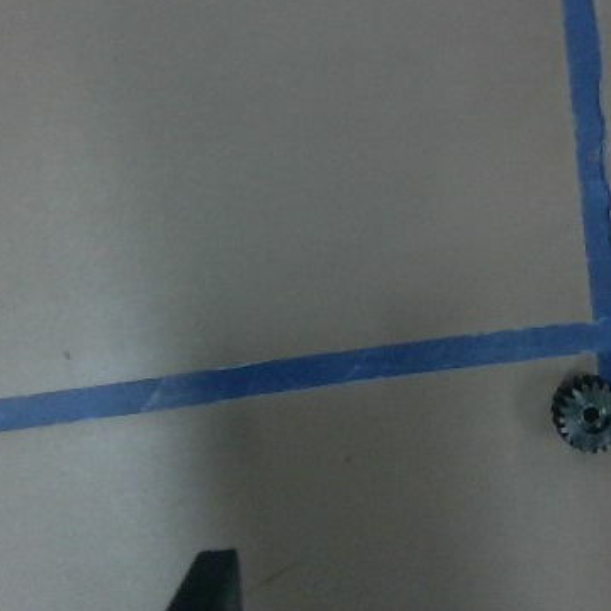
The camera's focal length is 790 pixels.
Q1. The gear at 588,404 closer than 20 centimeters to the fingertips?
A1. yes

